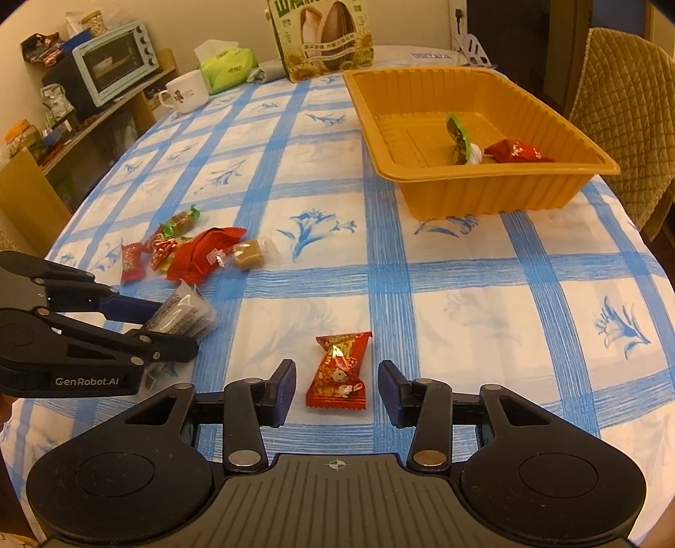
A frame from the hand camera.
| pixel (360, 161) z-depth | 31.6 centimeters. |
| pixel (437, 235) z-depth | 23.9 centimeters. |
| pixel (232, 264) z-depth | 25.2 centimeters. |
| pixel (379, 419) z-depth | 16.7 centimeters. |
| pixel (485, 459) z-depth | 5.3 centimeters. |
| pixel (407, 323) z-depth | 19.9 centimeters. |
